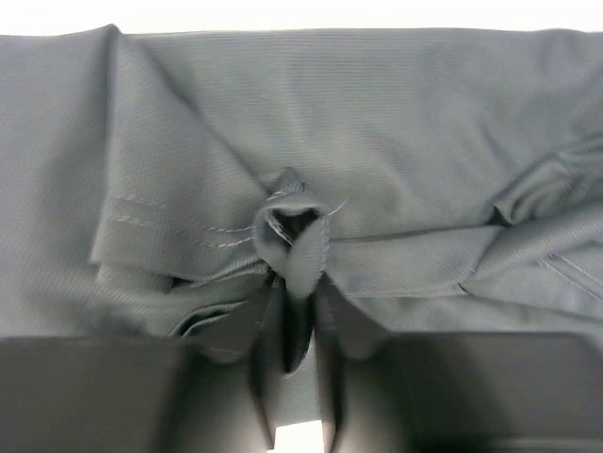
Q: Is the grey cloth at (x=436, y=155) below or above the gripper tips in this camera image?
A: Above.
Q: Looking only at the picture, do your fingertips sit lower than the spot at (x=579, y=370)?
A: No.
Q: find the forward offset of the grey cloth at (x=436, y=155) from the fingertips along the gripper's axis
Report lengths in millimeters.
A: 48 millimeters.
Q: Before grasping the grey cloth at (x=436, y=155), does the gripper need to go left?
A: No.
